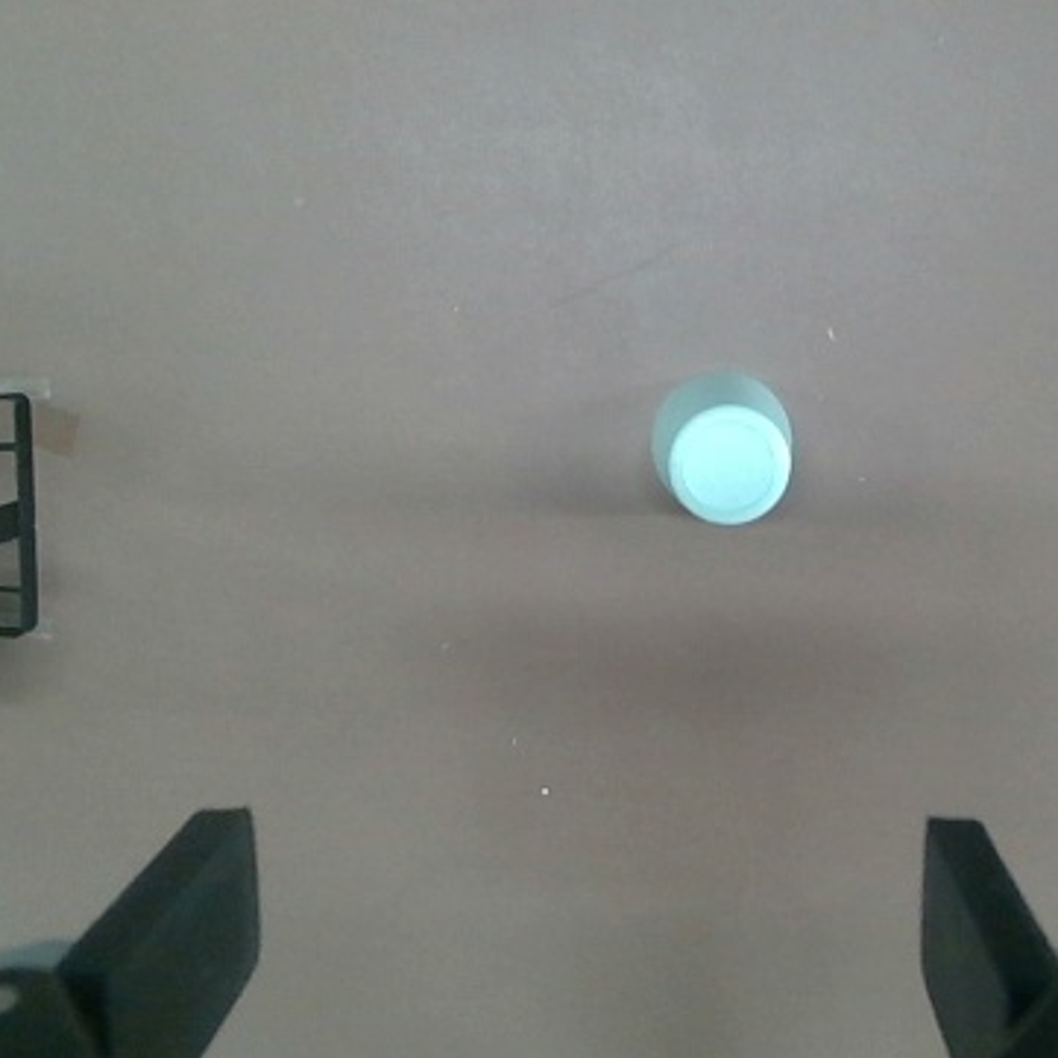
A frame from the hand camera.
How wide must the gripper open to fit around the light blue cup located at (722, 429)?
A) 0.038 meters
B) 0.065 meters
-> B) 0.065 meters
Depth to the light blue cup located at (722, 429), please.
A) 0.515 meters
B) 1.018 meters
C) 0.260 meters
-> A) 0.515 meters
